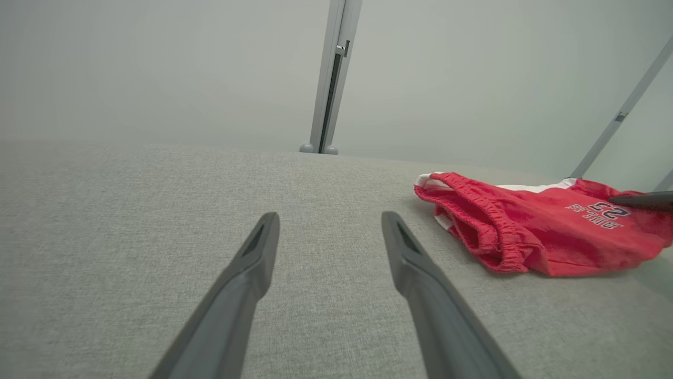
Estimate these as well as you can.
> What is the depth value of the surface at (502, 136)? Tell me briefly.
Maybe 0.829 meters.
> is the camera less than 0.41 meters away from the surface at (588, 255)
yes
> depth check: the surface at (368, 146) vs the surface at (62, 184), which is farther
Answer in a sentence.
The surface at (368, 146) is the farther one.
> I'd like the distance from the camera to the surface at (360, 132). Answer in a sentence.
The camera is 0.742 meters from the surface at (360, 132).
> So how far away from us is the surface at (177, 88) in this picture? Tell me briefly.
About 0.572 meters from the camera.
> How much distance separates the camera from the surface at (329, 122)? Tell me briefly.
Estimated at 0.708 meters.
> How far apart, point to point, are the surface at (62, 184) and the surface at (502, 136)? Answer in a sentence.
I'd say 1.011 meters.
